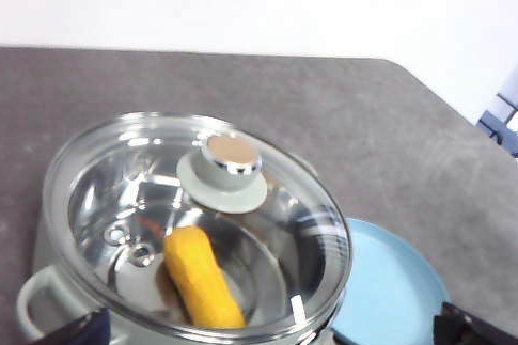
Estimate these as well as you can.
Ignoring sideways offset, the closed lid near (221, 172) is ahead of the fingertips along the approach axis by 8.3 inches.
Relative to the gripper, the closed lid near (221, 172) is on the left.
